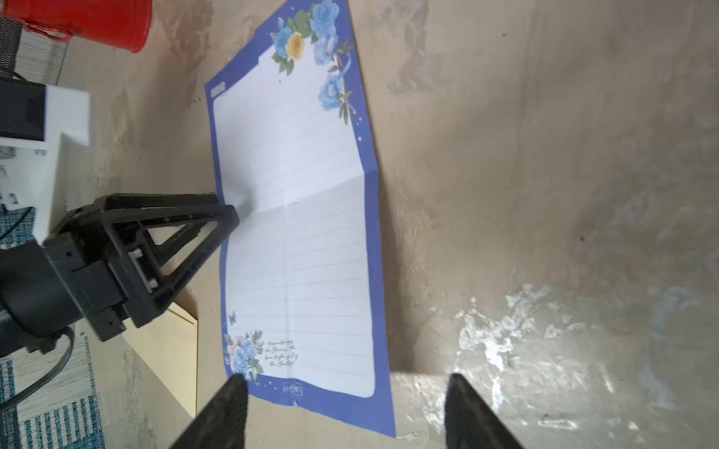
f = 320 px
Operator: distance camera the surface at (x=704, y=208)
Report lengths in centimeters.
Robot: 11.4 cm
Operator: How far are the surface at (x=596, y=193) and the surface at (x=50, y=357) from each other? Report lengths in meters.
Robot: 0.942 m
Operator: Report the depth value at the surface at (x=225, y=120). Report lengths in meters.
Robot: 0.281 m
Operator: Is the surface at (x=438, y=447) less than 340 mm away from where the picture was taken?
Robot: Yes
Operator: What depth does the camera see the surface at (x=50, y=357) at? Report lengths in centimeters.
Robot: 64.9 cm
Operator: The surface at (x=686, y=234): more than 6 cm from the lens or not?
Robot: Yes
